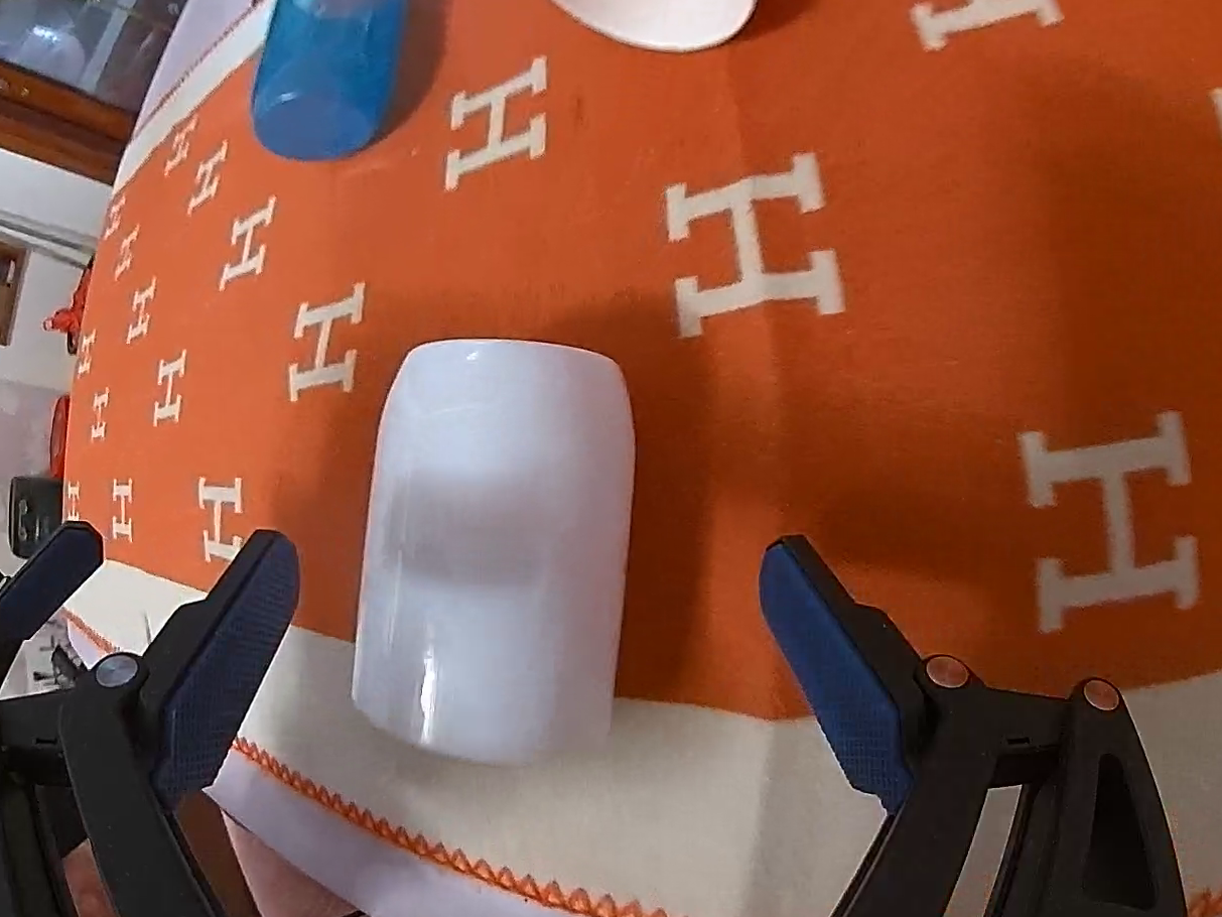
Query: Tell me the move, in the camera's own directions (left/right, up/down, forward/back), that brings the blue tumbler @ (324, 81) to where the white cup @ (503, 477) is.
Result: Right by 3.1 in, then down by 5.7 in, then back by 3.9 in.
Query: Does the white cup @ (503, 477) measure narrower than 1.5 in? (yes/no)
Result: No.
